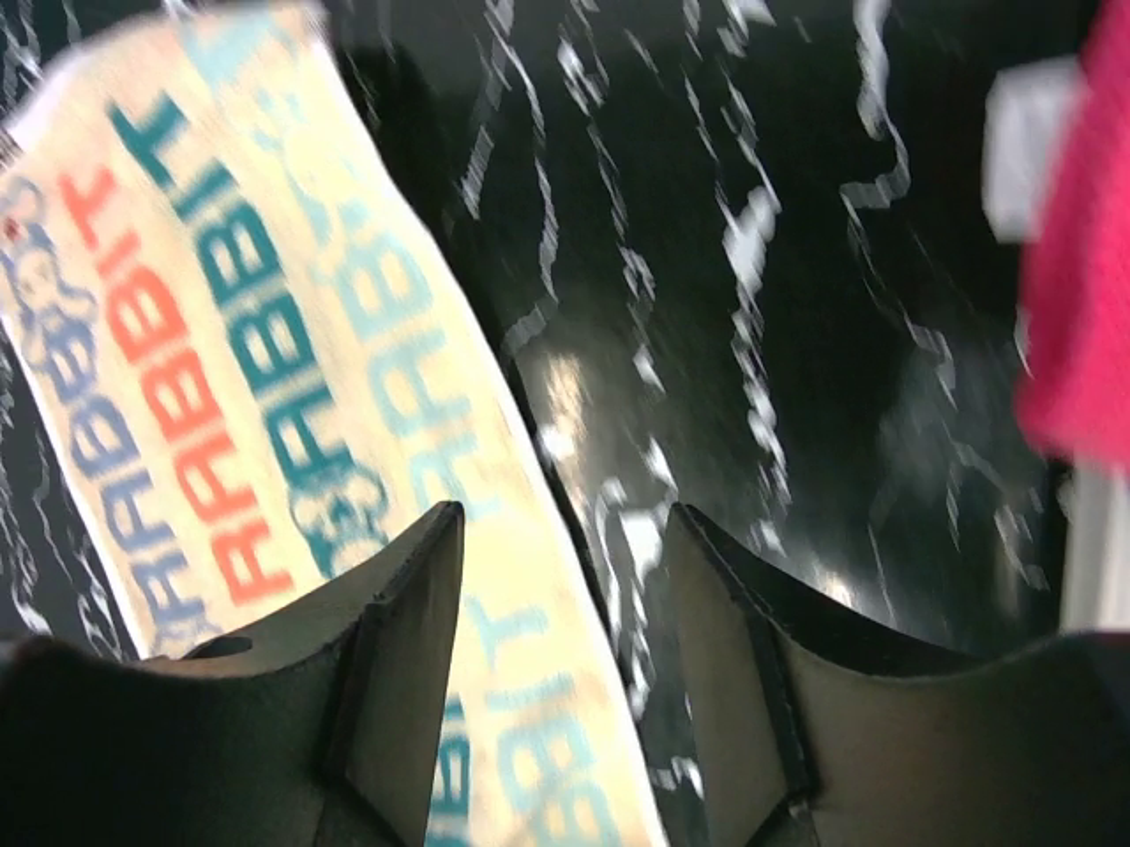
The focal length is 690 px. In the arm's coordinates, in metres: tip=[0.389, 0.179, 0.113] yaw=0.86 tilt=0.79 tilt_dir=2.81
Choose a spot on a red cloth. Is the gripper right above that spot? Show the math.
Red cloth: at (1072, 401)
Going straight down, the gripper lands at: (670, 443)
Gap right in the picture ≈ 0.091 m
Gap up in the picture ≈ 0.028 m
Picture right, in the arm's axes = (cos(yaw), sin(yaw)) = (cos(0.86), sin(0.86)) = (0.652, 0.758)
Picture up, in the arm's axes = (-sin(yaw), cos(yaw)) = (-0.758, 0.652)
Move = gap right × picture right + gap up × picture up = 0.091 × (0.652, 0.758) + 0.028 × (-0.758, 0.652) = (0.038, 0.087) m
New position = tip + move = (0.389, 0.179) + (0.038, 0.087) = (0.427, 0.266) m
Length of the move = √(0.038² + 0.087²) = 0.095 m
Lined up (within 0.02 m)? 0.095 ≥ 0.02, so no
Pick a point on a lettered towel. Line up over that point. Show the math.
Lettered towel: at (256, 360)
Going straight down, the gripper lands at: (670, 443)
Gap right in the picture ≈ -0.179 m
Gap up in the picture ≈ 0.028 m
Picture right, in the arm's axes = (cos(yaw), sin(yaw)) = (cos(0.86), sin(0.86)) = (0.652, 0.758)
Picture up, in the arm's axes = (-sin(yaw), cos(yaw)) = (-0.758, 0.652)
Move = gap right × picture right + gap up × picture up = -0.179 × (0.652, 0.758) + 0.028 × (-0.758, 0.652) = (-0.138, -0.117) m
New position = tip + move = (0.389, 0.179) + (-0.138, -0.117) = (0.251, 0.062) m
Length of the move = √((-0.138)² + (-0.117)²) = 0.181 m
Lined up already (within 0.02 m)? 0.181 ≥ 0.02, so no
